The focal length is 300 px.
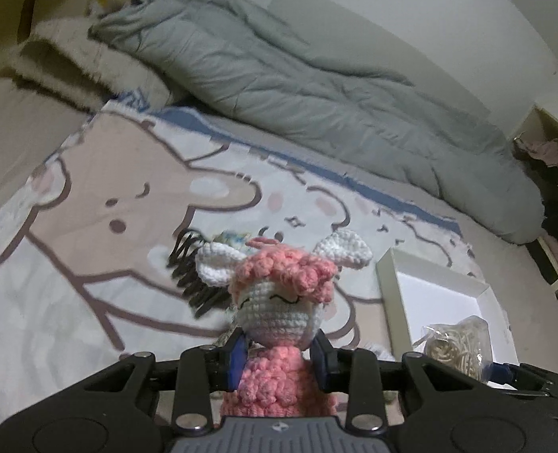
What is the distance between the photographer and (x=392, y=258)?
46.5 cm

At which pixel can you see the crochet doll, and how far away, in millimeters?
[278,317], 121 millimeters

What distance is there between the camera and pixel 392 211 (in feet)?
2.195

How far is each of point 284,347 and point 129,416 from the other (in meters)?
0.078

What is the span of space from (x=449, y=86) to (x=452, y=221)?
764mm

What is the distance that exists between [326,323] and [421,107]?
986 millimetres

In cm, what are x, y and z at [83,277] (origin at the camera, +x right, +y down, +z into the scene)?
(-22.5, 5.1, 28.5)

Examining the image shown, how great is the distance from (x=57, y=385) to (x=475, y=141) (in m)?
1.458

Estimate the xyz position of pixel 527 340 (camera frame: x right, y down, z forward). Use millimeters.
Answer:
(711, 292, 576)

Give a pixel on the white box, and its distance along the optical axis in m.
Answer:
(389, 289), 0.444 m

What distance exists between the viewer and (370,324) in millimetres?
406

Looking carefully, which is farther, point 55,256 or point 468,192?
point 468,192

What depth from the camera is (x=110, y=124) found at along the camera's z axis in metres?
0.454

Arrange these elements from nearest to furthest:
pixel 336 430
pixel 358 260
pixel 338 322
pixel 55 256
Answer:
pixel 336 430 < pixel 358 260 < pixel 55 256 < pixel 338 322

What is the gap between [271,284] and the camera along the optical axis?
0.126 metres

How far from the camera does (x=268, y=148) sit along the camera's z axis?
64.4 centimetres

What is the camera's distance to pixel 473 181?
36.33 inches

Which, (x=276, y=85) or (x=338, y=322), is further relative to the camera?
(x=276, y=85)

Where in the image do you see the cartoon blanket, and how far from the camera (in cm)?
(81, 254), 30.3 cm

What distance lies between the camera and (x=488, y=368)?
19.5cm
